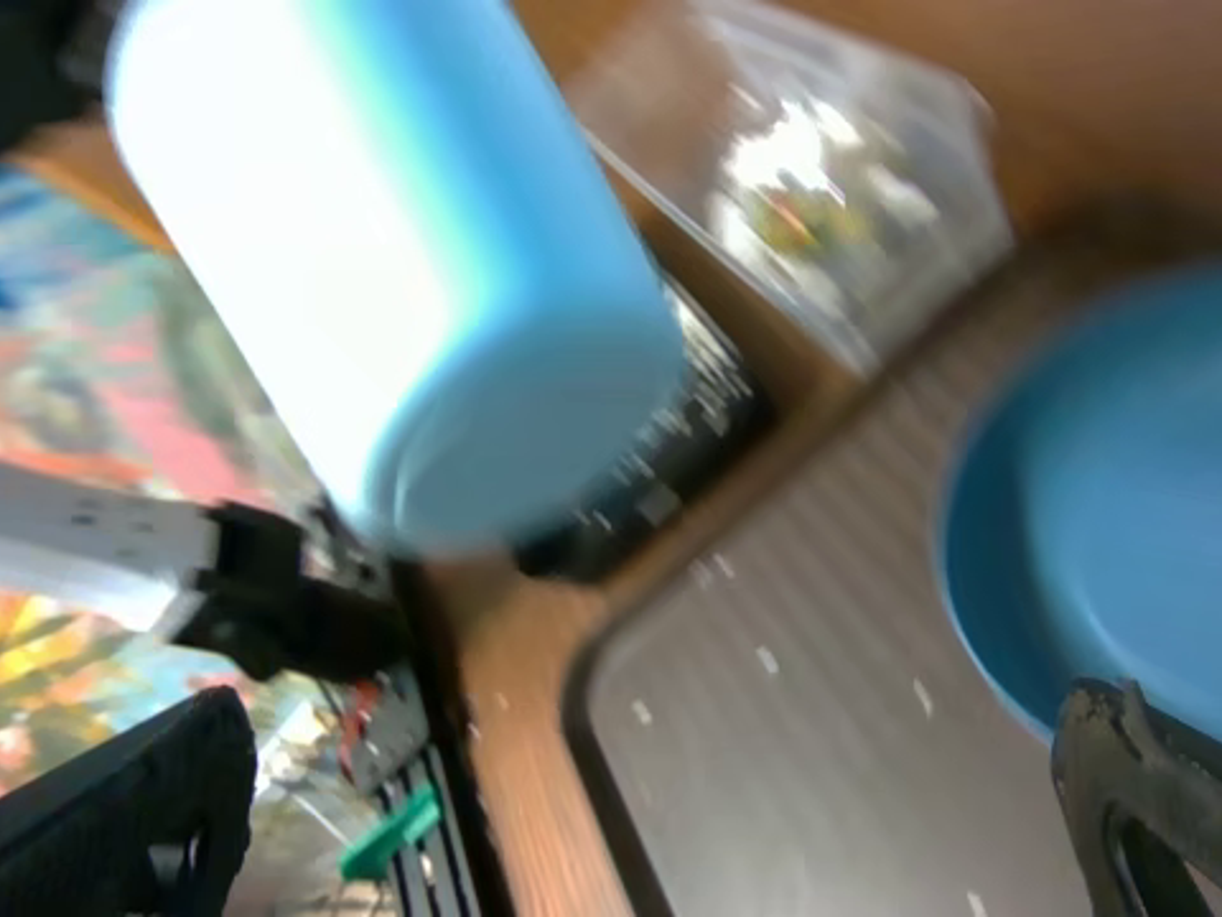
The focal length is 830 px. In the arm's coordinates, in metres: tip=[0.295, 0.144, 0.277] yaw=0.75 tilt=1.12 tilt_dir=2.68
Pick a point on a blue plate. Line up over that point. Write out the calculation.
Blue plate: pixel (1197, 538)
Spot straight below the gripper: (1113, 908)
Error right in the picture ≈ 0.065 m
Error up in the picture ≈ 0.125 m
Picture right, in the arm's axes = (cos(yaw), sin(yaw)) = (cos(0.75), sin(0.75)) = (0.732, 0.682)
Picture up, in the arm's axes = (-sin(yaw), cos(yaw)) = (-0.682, 0.732)
Move = error right * picture right + error up * picture up = 0.065 * (0.732, 0.682) + 0.125 * (-0.682, 0.732) = (-0.038, 0.136) m
Target = tip + move = (0.295, 0.144) + (-0.038, 0.136) = (0.257, 0.280) m
Distance to move = sqrt((-0.038)^2 + 0.136^2) = 0.141 m
Lined up already (within 0.02 m)? 0.141 >= 0.02, so no
